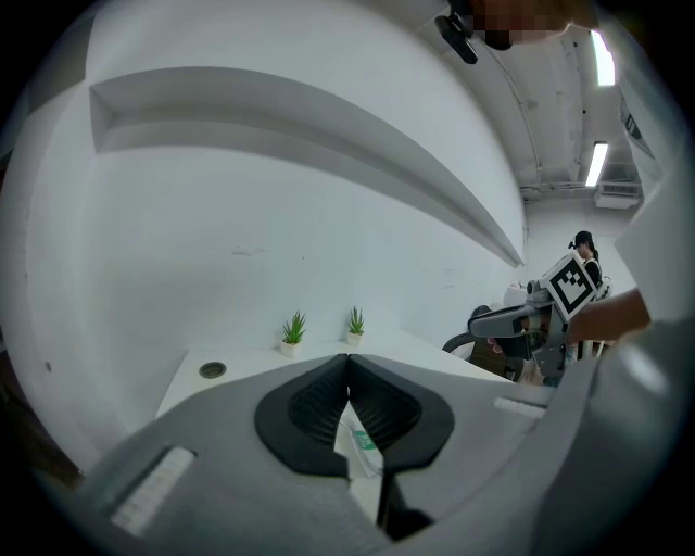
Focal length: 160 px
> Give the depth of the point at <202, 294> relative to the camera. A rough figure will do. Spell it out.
Three hundred fifty-three millimetres
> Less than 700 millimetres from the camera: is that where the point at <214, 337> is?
Yes
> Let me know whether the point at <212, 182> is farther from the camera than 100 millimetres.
Yes
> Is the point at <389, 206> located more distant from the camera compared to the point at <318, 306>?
Yes
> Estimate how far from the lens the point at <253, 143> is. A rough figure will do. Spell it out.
Three hundred sixty-six millimetres
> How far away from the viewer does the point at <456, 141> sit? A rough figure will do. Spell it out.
Six hundred twenty-eight millimetres
